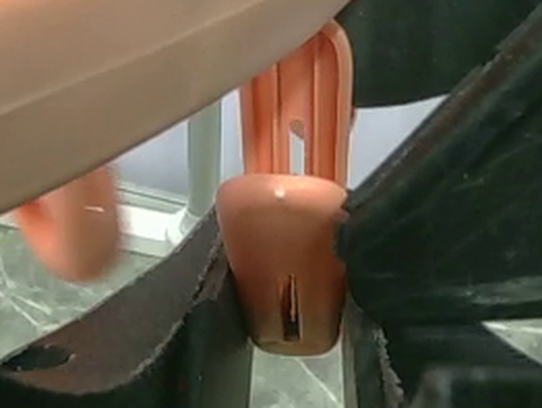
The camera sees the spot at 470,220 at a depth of 3 inches.
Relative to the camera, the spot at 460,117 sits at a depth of 3 inches.
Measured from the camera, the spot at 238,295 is 4 inches away.
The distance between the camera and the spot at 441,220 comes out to 3 inches.
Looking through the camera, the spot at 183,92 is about 3 inches away.
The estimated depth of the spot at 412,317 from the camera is 3 inches.
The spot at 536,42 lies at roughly 3 inches from the camera.
